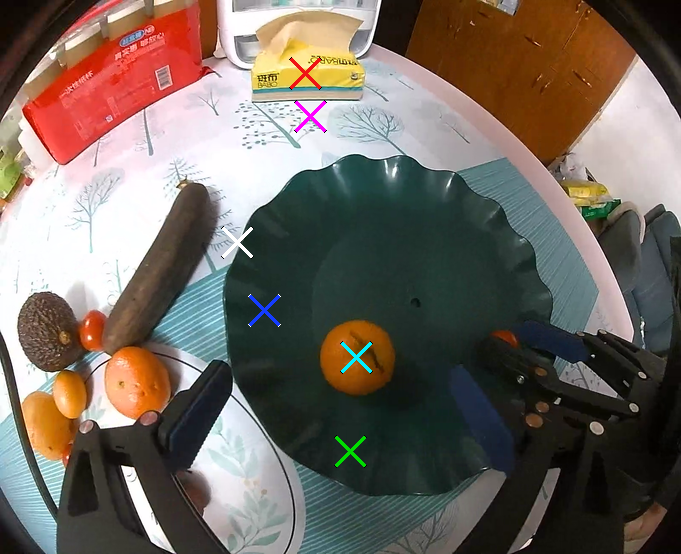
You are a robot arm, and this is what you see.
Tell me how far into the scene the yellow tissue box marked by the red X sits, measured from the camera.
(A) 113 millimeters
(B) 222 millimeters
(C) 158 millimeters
(B)
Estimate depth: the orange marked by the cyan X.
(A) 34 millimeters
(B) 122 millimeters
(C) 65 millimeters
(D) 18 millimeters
(B)
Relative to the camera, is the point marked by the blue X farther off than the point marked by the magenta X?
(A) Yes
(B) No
(B)
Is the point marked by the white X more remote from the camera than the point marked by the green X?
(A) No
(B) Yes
(B)
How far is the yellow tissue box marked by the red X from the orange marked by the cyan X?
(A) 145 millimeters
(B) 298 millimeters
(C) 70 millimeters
(B)
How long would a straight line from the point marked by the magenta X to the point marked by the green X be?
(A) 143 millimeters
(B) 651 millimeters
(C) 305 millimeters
(C)
